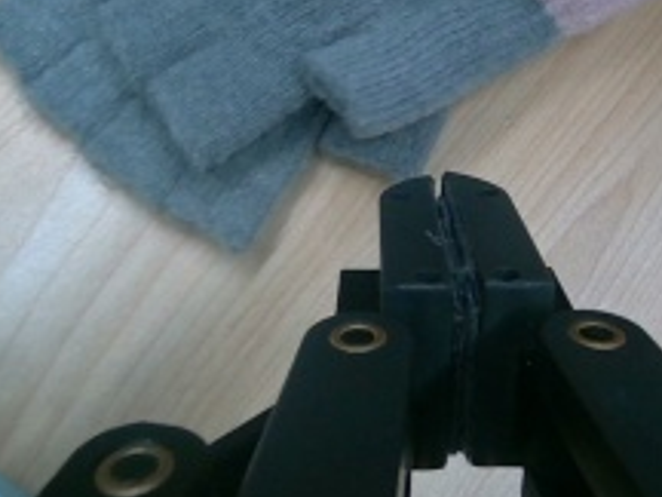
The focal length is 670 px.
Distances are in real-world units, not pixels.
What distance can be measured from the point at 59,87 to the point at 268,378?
9.0 centimetres

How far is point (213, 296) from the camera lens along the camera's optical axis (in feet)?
0.565

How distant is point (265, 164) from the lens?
0.566 ft

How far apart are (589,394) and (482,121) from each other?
133 millimetres

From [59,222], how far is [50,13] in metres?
0.055

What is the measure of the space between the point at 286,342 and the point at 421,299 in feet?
0.301

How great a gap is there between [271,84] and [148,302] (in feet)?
0.206

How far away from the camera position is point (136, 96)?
17.4 centimetres

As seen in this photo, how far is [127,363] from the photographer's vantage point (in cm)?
16.8

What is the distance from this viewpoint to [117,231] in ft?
0.573

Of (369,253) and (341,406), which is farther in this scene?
(369,253)

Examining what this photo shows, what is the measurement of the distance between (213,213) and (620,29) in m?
0.135

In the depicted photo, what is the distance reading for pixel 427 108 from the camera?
0.553ft

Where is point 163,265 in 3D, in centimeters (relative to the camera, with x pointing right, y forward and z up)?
(-4.2, 17.3, -0.4)

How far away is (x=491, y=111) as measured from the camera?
0.188 metres

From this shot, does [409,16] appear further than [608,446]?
Yes

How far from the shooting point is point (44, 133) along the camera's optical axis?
179 mm

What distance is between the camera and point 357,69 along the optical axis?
0.166m

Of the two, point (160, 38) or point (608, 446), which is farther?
point (160, 38)

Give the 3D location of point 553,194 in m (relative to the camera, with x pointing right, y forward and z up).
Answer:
(0.063, 0.184, 0.015)

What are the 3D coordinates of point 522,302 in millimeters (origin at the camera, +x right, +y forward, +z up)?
(24, 82, -7)
